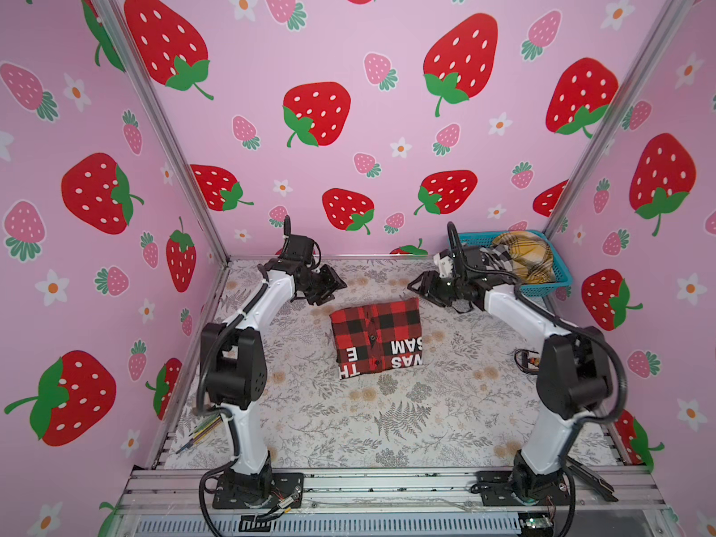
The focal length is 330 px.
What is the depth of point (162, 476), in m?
0.789
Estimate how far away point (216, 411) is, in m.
0.560
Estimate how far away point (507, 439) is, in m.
0.829
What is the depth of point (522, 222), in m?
1.161
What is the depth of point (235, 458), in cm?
60.2
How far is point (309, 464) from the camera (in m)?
0.796
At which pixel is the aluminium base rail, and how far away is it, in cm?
(168, 492), 76.6 cm
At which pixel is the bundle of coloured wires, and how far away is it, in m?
(203, 433), 0.828 m
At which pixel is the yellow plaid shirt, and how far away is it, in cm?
(530, 254), 109.6 cm
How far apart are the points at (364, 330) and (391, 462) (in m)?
0.332
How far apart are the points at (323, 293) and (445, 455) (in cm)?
50.4
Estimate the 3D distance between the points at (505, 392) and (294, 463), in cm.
58.9
